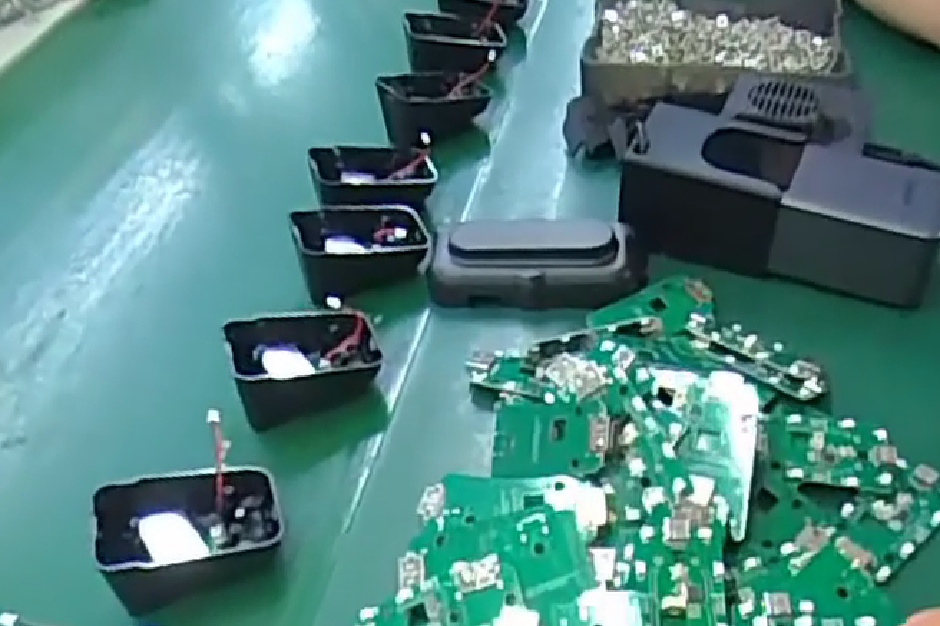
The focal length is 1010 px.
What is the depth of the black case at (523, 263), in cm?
51.2
